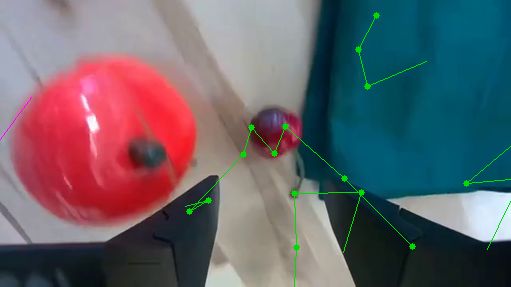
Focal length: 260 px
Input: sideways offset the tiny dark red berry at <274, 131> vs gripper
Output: 0.2 cm to the left
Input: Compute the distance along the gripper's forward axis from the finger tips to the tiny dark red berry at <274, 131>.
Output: 1.1 cm
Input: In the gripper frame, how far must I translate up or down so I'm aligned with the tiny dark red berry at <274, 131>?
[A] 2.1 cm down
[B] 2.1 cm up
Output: [B] 2.1 cm up
